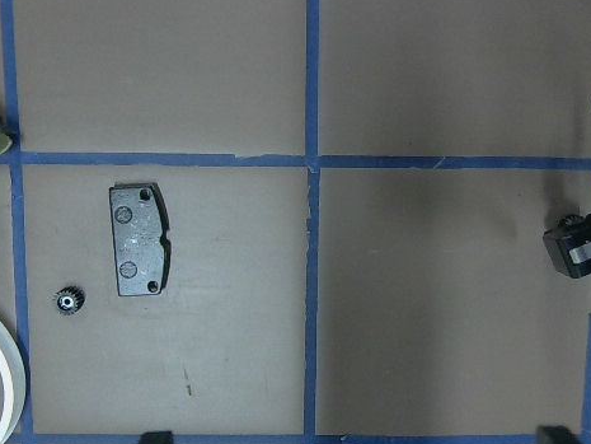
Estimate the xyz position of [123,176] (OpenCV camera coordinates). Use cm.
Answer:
(-13.9, -3.7, 48.0)

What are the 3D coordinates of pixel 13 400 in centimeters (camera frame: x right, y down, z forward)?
(-22.8, 14.4, 47.9)

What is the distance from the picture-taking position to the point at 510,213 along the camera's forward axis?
48.3 cm

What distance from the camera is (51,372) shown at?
1.635 feet

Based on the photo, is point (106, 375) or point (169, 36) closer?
point (169, 36)

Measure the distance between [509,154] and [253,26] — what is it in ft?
0.753

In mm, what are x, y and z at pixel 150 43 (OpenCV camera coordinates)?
(-114, -140, 468)

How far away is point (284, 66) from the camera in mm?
470

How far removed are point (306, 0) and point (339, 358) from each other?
0.292 metres

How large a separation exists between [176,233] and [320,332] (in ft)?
0.479

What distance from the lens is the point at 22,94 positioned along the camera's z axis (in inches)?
18.57

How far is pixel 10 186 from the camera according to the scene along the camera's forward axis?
1.575 feet

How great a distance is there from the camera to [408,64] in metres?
0.470

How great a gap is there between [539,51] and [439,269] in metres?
0.192

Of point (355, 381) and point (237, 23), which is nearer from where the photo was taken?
point (237, 23)

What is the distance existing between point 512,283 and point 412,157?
0.446 ft

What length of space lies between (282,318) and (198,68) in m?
0.215

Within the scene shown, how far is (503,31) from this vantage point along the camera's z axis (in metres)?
0.467

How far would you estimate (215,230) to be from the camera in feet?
1.590

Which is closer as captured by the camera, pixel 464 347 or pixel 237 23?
pixel 237 23

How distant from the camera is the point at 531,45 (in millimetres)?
468
